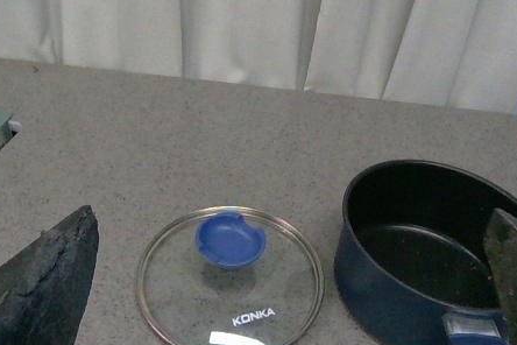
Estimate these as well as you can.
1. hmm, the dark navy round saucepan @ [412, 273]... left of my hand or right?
right
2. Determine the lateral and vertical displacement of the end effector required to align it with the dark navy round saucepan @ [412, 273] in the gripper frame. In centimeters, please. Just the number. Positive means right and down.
14.9, 26.4
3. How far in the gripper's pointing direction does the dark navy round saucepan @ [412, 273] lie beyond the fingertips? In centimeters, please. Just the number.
23.7
